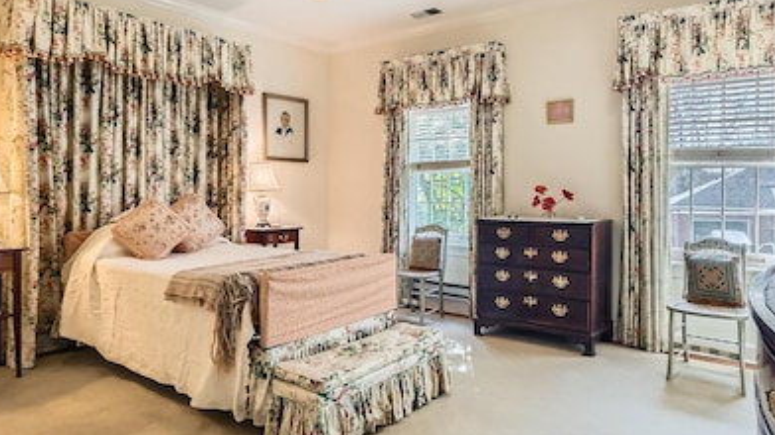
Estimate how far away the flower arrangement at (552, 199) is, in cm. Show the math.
Endpoints: (531, 199), (574, 199)
True span ≈ 37.7 cm
Span in pixels = 574 - 531 = 43 px
Focal length ≈ 530 px
Distance from the camera = focal length · true span / span in pixels = 530 · 37.7 / 43 = 464.7 cm
